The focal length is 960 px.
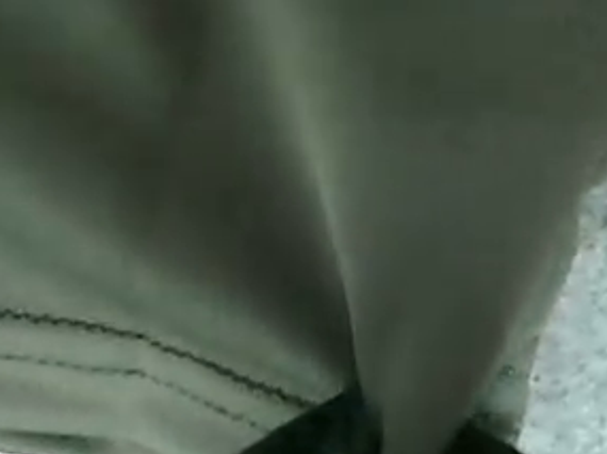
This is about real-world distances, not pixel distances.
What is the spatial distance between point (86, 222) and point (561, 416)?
0.090 m

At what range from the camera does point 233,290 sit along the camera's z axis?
13.5 centimetres

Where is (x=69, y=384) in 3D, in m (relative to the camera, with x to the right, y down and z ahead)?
(-0.032, 0.022, 0.139)

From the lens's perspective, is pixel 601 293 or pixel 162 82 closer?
pixel 162 82

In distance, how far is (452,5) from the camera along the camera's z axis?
12.2cm

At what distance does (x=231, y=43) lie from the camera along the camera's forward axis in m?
0.128

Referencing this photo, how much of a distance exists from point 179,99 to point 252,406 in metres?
0.044

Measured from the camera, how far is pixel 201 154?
13.2 cm

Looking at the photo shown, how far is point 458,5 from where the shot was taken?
4.82 inches

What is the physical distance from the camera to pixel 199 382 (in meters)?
0.139

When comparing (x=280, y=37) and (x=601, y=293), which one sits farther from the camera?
(x=601, y=293)

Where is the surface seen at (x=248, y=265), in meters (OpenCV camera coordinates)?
(-0.008, 0.005, 0.135)

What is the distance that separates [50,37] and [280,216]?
0.119 feet

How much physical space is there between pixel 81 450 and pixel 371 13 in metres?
0.077

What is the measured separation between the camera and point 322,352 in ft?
0.450

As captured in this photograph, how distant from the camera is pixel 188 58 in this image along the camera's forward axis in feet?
0.423

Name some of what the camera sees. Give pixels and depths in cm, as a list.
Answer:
- cloth (231, 65): 12.9 cm

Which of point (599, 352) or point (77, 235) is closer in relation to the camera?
point (77, 235)
